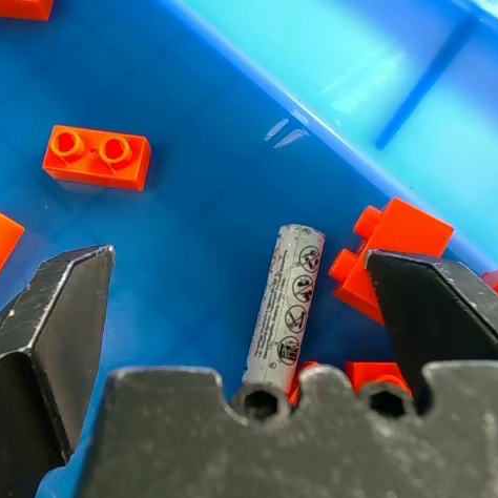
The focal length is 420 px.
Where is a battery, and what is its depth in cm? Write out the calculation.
Location: (296, 256)
Endpoints: (262, 301), (308, 312)
Span in the image = sqrt((308 - 262)^2 + (312 - 301)^2) = 47 px
Real span ≈ 1.4 cm
Distance = focal length * real span / span in the image = 420 * 1.4 / 47 = 12.5 cm
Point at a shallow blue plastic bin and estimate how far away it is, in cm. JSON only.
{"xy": [250, 160], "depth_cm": 14.2}
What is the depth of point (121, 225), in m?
0.138
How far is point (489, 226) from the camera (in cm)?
12.9
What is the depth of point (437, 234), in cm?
11.4
